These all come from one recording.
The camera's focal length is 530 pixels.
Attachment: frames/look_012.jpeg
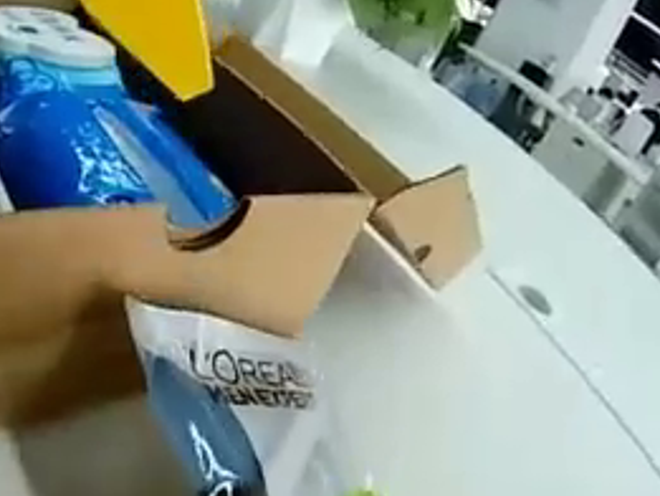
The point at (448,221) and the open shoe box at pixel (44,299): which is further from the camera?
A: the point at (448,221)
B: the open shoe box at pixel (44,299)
A
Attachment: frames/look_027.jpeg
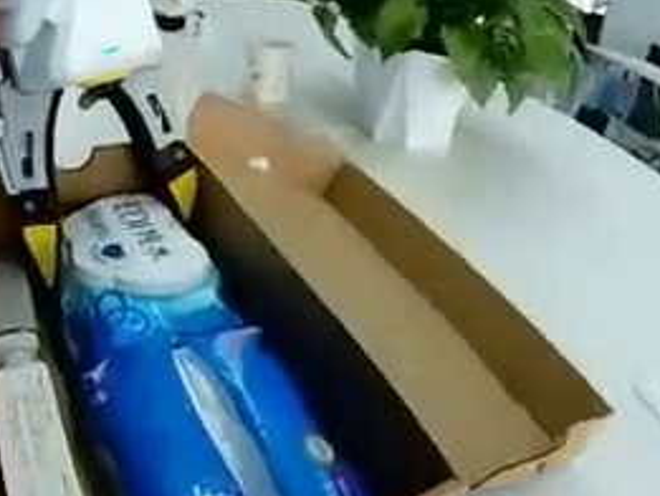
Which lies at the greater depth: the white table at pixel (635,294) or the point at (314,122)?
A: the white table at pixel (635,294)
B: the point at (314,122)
B
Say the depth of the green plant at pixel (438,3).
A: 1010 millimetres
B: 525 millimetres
B
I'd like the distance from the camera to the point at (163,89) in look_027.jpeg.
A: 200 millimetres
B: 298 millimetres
B
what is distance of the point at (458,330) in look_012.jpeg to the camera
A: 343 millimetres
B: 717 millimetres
A
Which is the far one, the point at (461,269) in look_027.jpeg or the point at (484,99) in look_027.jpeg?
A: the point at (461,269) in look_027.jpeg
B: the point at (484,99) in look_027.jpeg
B
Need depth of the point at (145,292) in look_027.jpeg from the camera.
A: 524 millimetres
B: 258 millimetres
B
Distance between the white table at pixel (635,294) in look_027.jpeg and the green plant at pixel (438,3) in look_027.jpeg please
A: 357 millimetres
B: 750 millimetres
A
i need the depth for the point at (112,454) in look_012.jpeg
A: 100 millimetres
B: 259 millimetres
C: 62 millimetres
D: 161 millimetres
D
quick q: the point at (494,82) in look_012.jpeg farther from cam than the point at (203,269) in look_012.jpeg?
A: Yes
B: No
A
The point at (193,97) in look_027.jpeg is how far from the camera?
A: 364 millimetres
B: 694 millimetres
B
